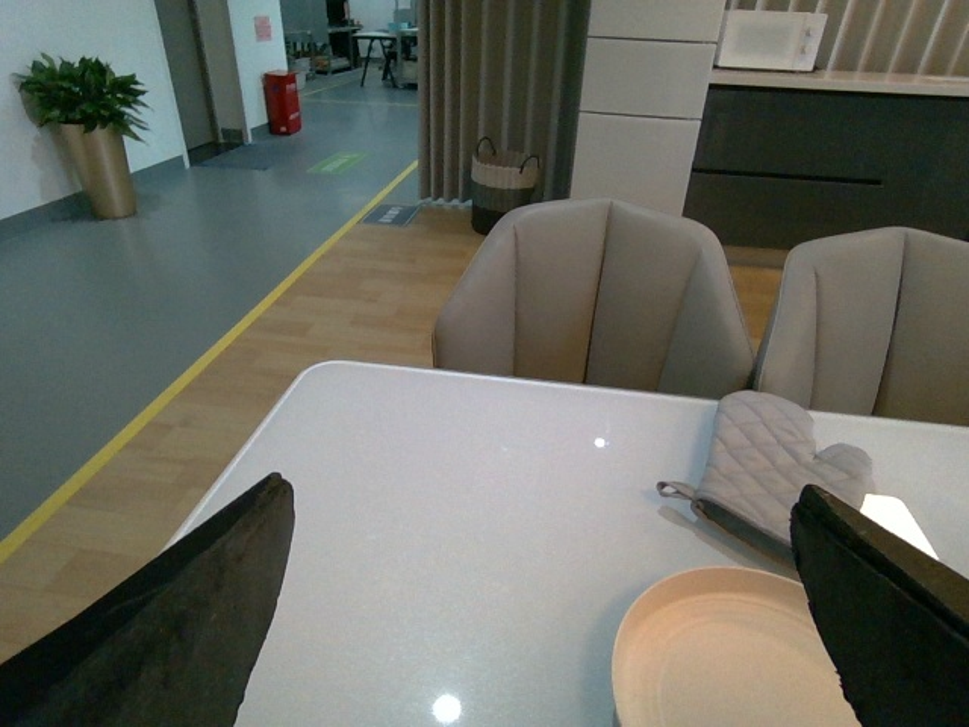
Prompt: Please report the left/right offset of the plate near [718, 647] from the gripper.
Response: 6.6 in right

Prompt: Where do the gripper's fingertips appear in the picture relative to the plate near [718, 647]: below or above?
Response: above

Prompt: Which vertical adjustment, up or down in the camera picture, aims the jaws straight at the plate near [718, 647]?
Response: down

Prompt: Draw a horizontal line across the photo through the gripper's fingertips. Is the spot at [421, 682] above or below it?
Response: below

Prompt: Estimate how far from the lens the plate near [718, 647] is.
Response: 17.8 in

